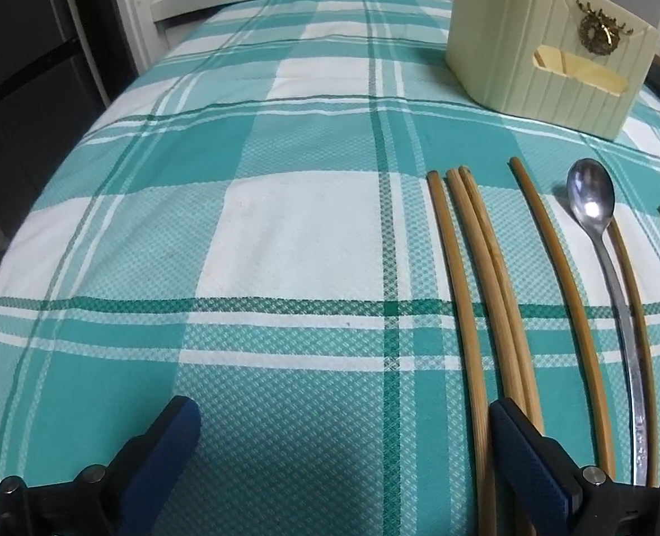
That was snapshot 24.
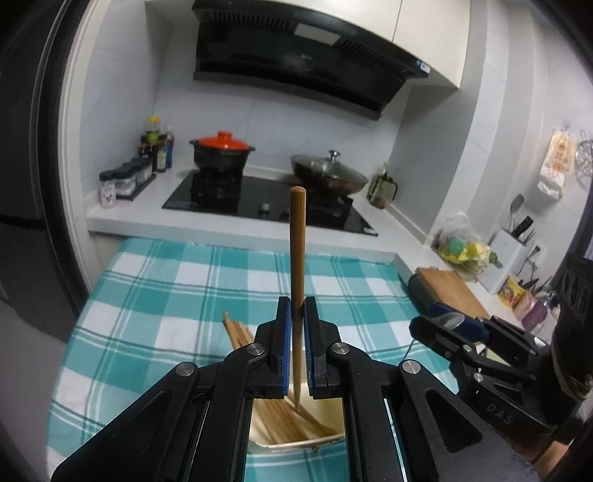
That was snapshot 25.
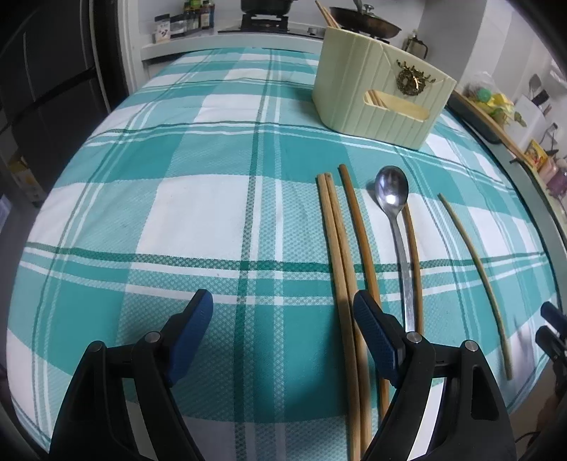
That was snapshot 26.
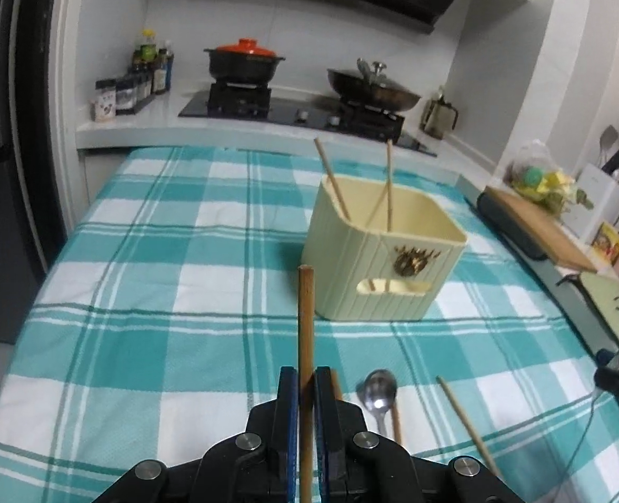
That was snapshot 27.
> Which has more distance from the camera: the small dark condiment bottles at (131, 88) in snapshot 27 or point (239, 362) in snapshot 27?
the small dark condiment bottles at (131, 88) in snapshot 27
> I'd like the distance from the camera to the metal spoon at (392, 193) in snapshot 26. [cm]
17.0 centimeters
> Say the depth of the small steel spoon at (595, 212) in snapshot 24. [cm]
14.8 centimeters
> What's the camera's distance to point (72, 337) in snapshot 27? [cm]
25.9 centimeters
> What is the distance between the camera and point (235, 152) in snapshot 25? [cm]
71.3 centimeters
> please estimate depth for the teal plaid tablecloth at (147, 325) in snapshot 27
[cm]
29.9 centimeters
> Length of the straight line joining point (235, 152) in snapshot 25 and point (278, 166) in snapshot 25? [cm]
41.1 centimeters
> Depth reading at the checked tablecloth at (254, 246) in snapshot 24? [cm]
14.9 centimeters
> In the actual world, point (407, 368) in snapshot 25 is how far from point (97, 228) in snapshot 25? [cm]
76.7 centimeters
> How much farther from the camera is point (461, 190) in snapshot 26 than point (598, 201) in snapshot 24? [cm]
7.5 centimeters
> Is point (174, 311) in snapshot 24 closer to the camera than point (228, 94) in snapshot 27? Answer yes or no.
yes
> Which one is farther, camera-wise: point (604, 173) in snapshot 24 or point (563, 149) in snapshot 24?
point (563, 149) in snapshot 24
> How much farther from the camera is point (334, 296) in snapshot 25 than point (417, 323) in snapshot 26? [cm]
44.6 centimeters
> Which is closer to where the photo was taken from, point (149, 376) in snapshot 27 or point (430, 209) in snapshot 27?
point (149, 376) in snapshot 27
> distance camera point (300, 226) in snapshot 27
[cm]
51.6 centimeters
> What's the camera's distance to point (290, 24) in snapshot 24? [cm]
38.4 centimeters
